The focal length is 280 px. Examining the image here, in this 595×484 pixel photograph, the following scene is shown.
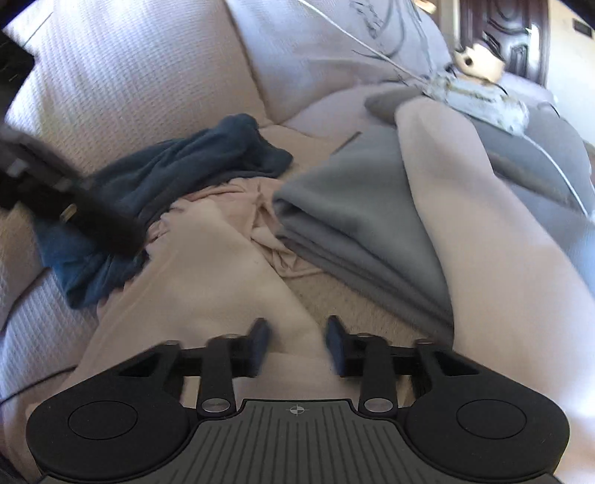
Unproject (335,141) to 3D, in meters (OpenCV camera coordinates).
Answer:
(0.055, -0.174, 0.393)

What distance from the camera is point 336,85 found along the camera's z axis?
51.8 cm

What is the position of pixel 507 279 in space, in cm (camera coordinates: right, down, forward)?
(10.8, 1.1, 11.5)

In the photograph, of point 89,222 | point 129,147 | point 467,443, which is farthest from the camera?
point 129,147

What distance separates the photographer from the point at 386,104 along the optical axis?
380mm

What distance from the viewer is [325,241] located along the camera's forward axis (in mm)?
188

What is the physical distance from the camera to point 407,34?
27.89 inches

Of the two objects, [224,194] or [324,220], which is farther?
[224,194]

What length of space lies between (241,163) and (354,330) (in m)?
0.229

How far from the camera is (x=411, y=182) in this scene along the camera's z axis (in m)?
0.189

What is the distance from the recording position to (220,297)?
0.592 feet

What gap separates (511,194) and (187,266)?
0.759 feet

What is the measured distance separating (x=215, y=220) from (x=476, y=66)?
1398mm

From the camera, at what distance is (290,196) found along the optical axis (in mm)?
199

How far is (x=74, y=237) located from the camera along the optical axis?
8.70 inches

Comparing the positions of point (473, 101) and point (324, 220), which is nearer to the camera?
point (324, 220)

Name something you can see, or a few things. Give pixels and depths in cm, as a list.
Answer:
- sofa [123,74]: 25.9 cm
- crumpled dark blue garment [179,164]: 26.9 cm
